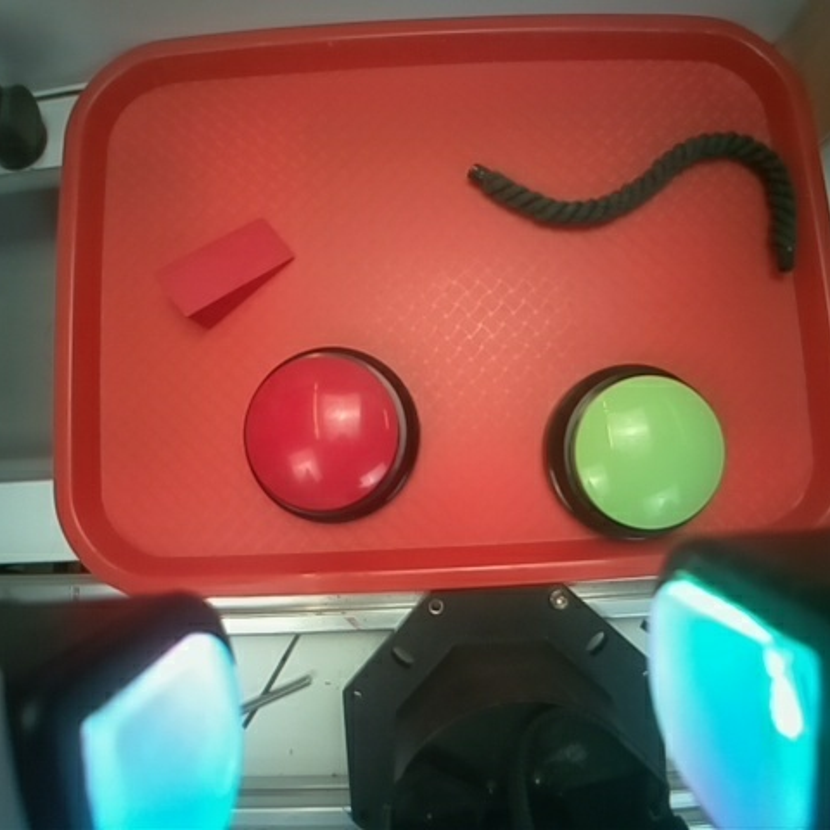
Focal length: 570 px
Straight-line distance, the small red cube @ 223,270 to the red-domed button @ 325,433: 4 inches.
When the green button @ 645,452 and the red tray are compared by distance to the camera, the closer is the green button.
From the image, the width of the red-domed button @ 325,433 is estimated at 3 inches.
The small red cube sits 11 inches from the camera.
